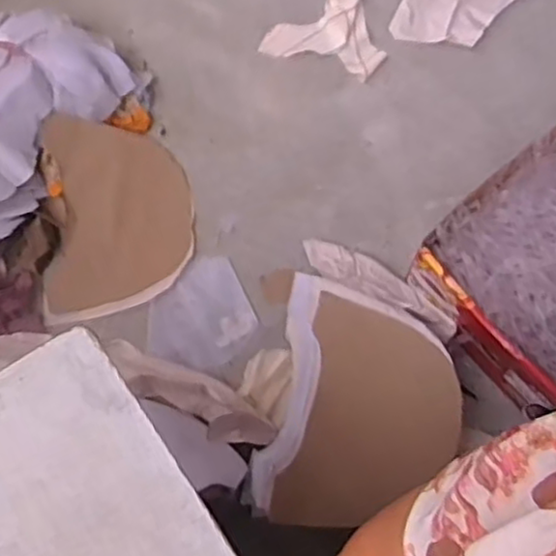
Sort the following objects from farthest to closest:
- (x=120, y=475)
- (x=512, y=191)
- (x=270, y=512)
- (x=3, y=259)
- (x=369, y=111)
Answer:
(x=369, y=111) → (x=3, y=259) → (x=512, y=191) → (x=270, y=512) → (x=120, y=475)

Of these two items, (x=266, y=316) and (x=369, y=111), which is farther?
(x=369, y=111)

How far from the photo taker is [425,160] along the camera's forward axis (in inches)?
41.82

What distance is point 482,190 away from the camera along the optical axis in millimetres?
915

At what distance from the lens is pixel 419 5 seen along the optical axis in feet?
3.756

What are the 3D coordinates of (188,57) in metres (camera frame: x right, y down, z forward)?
(-0.140, -0.343, 1.121)

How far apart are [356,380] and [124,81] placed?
1.861 ft

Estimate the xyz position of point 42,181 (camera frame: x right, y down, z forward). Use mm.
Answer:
(-330, -135, 1009)

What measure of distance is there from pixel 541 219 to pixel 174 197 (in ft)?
1.654

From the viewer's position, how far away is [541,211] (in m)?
0.878

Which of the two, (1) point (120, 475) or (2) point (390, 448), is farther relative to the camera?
(2) point (390, 448)

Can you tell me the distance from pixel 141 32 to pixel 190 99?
0.135 metres

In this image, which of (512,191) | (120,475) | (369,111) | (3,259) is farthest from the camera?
(369,111)

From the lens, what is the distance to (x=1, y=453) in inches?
19.32

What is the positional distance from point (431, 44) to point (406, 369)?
0.569 meters

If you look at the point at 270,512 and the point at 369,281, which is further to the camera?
the point at 369,281

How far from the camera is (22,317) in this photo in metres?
0.938

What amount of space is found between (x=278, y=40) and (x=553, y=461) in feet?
3.235

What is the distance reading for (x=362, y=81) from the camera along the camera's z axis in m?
1.112

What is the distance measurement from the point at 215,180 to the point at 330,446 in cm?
45.2

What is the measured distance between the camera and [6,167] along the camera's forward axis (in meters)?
0.952

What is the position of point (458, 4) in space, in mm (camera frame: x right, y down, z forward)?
(289, -437, 1138)

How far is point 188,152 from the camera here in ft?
3.548
